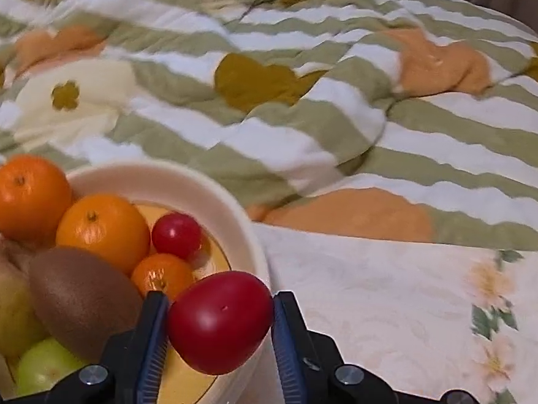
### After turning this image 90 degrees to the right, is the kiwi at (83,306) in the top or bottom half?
Top.

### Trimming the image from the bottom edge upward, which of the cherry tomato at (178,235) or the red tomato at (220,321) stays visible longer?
The cherry tomato.

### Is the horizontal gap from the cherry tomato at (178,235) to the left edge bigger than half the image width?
No.

